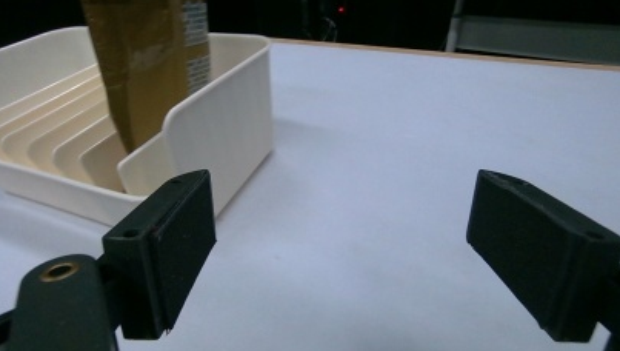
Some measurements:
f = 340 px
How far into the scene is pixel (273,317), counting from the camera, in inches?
6.9 in.
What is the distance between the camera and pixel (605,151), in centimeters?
It's about 25.5 cm away.
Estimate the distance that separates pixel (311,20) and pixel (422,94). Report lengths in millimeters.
That's roughly 1644 mm.
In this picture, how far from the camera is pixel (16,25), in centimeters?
Somewhere near 99.0 cm.
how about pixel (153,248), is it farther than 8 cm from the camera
No.
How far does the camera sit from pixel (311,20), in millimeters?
1804 mm, roughly.
